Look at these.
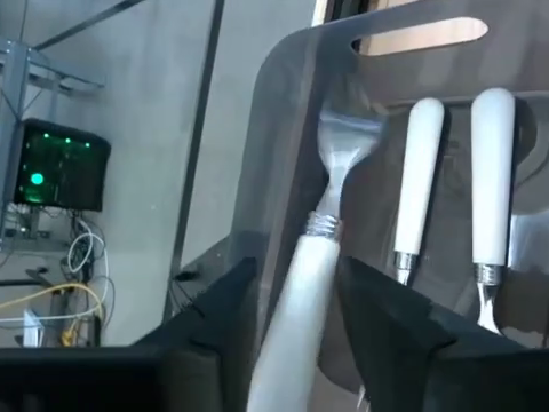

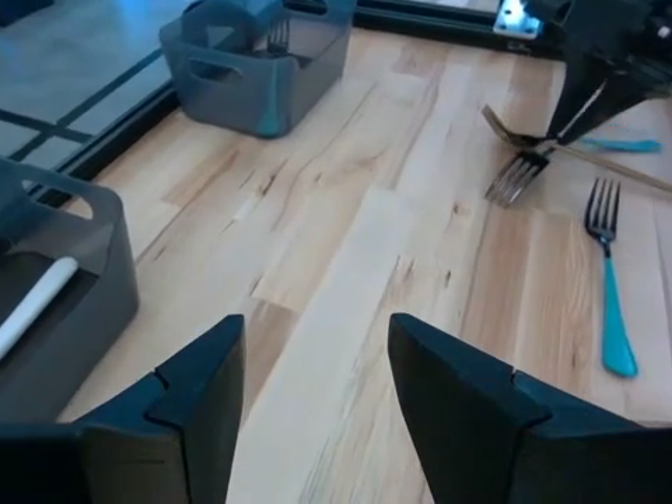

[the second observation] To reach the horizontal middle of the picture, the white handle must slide right.
